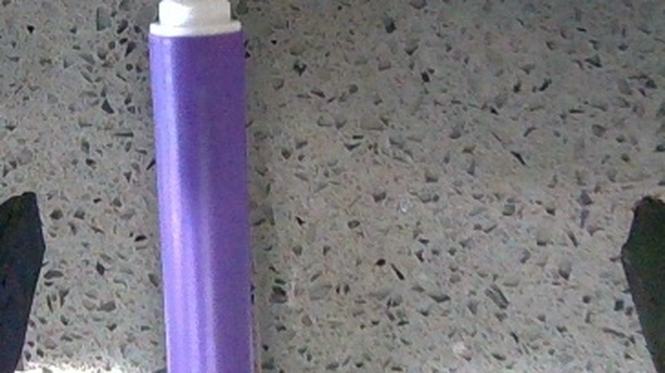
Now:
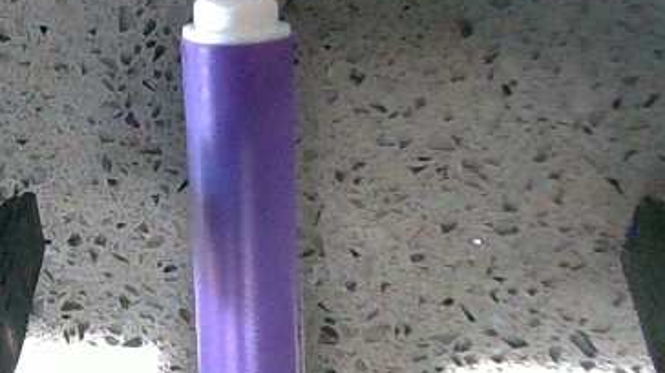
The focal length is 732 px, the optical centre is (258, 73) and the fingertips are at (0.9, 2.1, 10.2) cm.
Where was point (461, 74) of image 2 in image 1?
[387, 64]
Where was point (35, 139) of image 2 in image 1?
[22, 125]
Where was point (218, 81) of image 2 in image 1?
[180, 68]
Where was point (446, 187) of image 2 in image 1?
[376, 161]
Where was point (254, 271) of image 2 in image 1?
[212, 240]
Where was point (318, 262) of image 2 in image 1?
[269, 230]
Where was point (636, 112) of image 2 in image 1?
[533, 95]
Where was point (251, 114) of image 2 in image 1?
[208, 99]
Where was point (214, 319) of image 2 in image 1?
[179, 283]
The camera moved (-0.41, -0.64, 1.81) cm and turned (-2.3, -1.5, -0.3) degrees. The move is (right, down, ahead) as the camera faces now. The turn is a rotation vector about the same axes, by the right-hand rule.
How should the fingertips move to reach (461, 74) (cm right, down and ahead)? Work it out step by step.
In image 1: (387, 64)
Lens distortion: small
Without the rotation = (387, 64) rotated by (2.3, 1.5, 0.3) degrees = (407, 35)
Parallax in x = 407 - 461 = -54 px
Pixels from centre = 407 - 258 = 149 px
Depth = (focal length × move right - pixels from centre × move ahead) / parallax = (732 × (-0.41) - 149 × 1.81) / (-54) = (-300.12 - 269.69) / (-54) = -569.81 / (-54) = 10.6 cm
Right of the camera = (x - centre x) × depth / focal length = (461 - 258) × 10.6 / 732 = 2.9 cm
Down from the camera = (y - centre y) × depth / focal length = (74 - 73) × 10.6 / 732 = 0.0 cm
Offset = (right, down, depth) - fingertips = (2.9, 0.0, 10.6) - (0.9, 2.1, 10.2) = (2.0, -2.1, 0.4) cm
Between the fingers? maybe
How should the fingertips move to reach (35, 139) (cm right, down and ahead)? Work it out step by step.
In image 1: (22, 125)
Lens distortion: small
Without the rotation = (22, 125) rotated by (2.3, 1.5, 0.3) degrees = (43, 94)
Parallax in y = 94 - 139 = -45 px
Pixels from centre = 94 - 73 = 21 px
Depth = (focal length × move down - pixels from centre × move ahead) / parallax = (732 × (-0.64) - 21 × 1.81) / (-45) = (-468.48 - 38.01) / (-45) = -506.49 / (-45) = 11.3 cm
Right of the camera = (x - centre x) × depth / focal length = (35 - 258) × 11.3 / 732 = -3.4 cm
Down from the camera = (y - centre y) × depth / focal length = (139 - 73) × 11.3 / 732 = 1.0 cm
Offset = (right, down, depth) - fingertips = (-3.4, 1.0, 11.3) - (0.9, 2.1, 10.2) = (-4.3, -1.1, 1.1) cm
Between the fingers? maybe
